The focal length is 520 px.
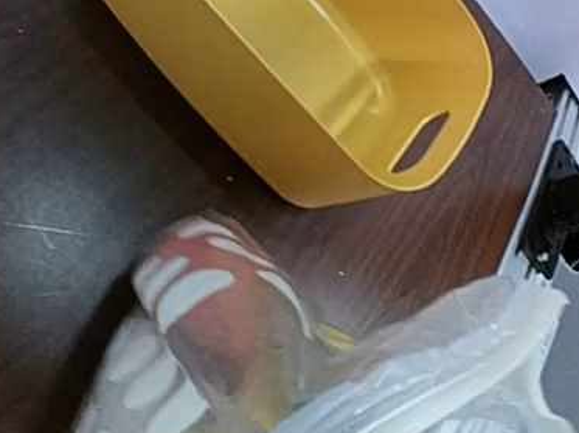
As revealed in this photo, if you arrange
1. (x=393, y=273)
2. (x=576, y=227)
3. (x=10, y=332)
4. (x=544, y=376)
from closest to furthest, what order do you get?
(x=10, y=332) < (x=393, y=273) < (x=544, y=376) < (x=576, y=227)

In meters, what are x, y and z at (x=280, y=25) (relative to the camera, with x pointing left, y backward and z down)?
(0.007, -0.439, -0.168)

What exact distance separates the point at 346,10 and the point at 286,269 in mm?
249

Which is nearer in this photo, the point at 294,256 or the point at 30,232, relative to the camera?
the point at 30,232

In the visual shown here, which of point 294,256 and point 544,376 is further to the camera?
point 544,376

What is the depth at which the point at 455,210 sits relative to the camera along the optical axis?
0.51 meters

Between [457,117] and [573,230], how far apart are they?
0.32 m

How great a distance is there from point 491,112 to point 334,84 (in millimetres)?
238

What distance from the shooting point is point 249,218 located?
0.39 meters

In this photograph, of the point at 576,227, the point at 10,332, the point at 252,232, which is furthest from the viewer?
the point at 576,227

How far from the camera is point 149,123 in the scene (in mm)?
363

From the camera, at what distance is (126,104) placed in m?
0.36

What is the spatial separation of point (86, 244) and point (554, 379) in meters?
0.54

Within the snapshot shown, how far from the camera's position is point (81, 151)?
1.094ft

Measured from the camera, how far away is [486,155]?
55.9 cm

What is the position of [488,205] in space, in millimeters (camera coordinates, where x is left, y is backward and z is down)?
(-217, -542, -10)

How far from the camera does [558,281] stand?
0.59 m

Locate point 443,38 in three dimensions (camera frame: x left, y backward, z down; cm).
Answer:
(-13.6, -42.5, -15.4)

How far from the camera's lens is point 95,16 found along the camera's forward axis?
0.35 metres

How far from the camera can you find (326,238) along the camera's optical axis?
0.42 metres

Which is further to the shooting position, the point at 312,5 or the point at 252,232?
the point at 312,5

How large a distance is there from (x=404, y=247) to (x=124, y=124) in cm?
26.4

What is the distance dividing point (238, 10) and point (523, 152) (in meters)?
0.40
